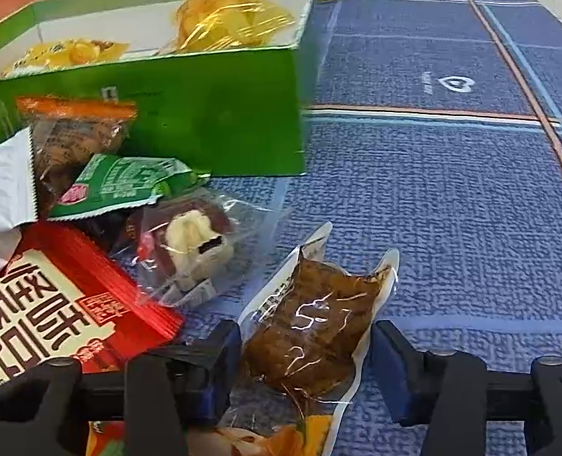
How far from the camera would you say point column 519, row 156 is? Tell me briefly. Answer: The z-distance from the camera to point column 519, row 156 is 24.8 cm.
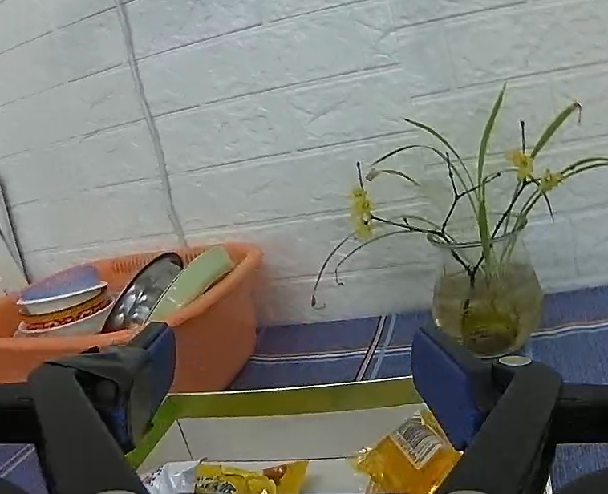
How far from the camera would you say point column 585, row 218 is? Tell me briefly. Answer: The z-distance from the camera to point column 585, row 218 is 60.0 cm.
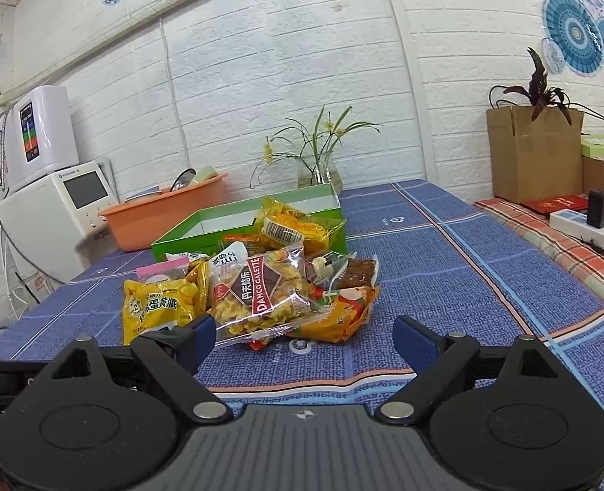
How far from the camera would you say point column 315, row 335 is? Tell me briefly. Answer: The z-distance from the camera to point column 315, row 335 is 26.0 cm.
